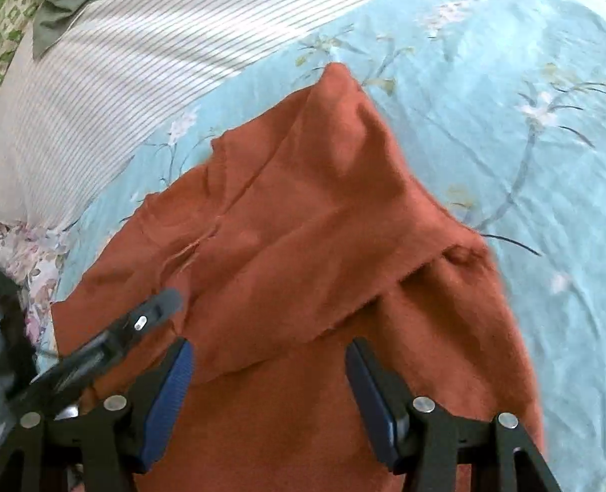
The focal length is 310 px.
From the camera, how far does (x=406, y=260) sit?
140mm

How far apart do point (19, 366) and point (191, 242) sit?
19.6cm

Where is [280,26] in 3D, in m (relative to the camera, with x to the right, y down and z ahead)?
(-0.023, -0.328, 0.374)

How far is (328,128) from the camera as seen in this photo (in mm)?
219

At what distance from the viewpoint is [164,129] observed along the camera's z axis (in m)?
0.46

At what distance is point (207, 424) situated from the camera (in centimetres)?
17.1

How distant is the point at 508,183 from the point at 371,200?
0.08 m

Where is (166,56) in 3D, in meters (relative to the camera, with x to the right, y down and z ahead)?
(-0.200, -0.299, 0.377)

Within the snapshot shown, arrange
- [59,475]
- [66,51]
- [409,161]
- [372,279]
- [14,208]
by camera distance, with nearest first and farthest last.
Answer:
[59,475], [372,279], [409,161], [66,51], [14,208]

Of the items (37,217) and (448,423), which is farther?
(37,217)

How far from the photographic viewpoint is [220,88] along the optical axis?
16.79 inches

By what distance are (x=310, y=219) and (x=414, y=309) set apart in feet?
0.31

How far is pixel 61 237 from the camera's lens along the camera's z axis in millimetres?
597

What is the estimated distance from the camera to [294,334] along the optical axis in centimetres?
16.8

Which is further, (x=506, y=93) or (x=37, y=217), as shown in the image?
(x=37, y=217)

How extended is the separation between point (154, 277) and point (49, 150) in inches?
17.47

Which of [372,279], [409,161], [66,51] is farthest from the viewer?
[66,51]

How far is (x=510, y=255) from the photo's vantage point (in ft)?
0.41

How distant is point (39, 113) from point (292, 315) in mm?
588

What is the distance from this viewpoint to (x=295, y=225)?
20.7 cm

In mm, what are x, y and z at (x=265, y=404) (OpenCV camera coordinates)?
(-20, 91, 160)

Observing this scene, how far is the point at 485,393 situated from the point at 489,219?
8.8 centimetres

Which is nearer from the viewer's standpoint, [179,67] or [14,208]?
[179,67]
